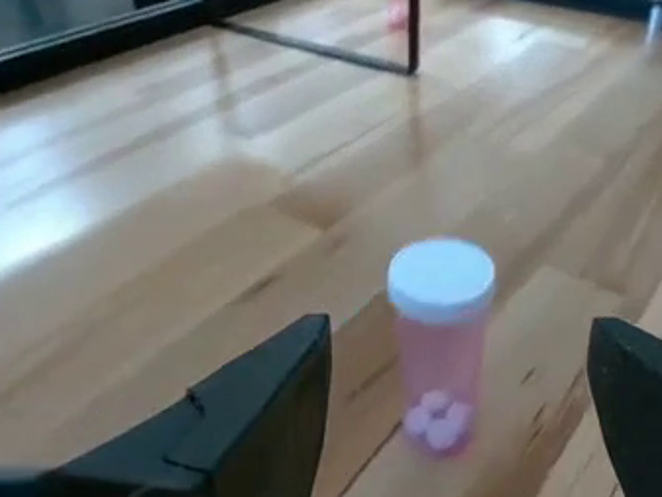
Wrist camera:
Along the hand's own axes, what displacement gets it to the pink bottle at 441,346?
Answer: left 4 mm / down 23 mm / forward 41 mm
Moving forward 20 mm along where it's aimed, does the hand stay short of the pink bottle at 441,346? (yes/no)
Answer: yes
